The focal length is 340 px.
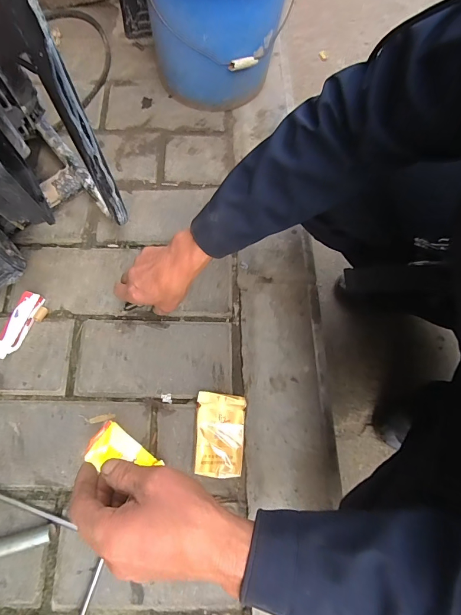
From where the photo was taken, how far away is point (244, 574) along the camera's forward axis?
0.251 meters

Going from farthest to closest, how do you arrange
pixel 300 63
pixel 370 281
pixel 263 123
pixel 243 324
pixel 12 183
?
pixel 300 63 > pixel 263 123 > pixel 243 324 > pixel 370 281 > pixel 12 183

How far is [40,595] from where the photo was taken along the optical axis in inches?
17.08

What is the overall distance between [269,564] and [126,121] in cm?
72.5

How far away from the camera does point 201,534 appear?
0.253 m

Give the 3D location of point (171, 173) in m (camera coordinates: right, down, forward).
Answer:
(-0.114, -0.255, 0.620)

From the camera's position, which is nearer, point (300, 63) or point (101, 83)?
point (101, 83)

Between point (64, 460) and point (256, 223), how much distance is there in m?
0.420

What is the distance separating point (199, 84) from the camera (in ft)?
2.015

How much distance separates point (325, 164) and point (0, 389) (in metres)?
0.537

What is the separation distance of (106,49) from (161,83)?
0.530 ft

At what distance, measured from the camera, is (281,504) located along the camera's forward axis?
1.603 ft

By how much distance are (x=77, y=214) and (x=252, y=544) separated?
1.832 ft

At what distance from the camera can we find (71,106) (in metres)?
0.302

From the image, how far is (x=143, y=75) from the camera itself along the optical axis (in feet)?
2.283

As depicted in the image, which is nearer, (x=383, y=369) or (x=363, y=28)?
(x=383, y=369)

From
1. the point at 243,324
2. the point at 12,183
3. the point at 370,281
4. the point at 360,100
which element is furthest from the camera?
the point at 243,324

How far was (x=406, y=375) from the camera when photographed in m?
0.733

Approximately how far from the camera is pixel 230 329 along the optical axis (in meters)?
0.551

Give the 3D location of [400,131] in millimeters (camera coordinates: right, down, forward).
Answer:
(133, -141, 272)

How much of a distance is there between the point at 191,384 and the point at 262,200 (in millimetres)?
295

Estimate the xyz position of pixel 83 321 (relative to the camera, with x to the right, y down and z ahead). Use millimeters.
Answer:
(-240, 20, 533)

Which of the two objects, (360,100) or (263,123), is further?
(263,123)
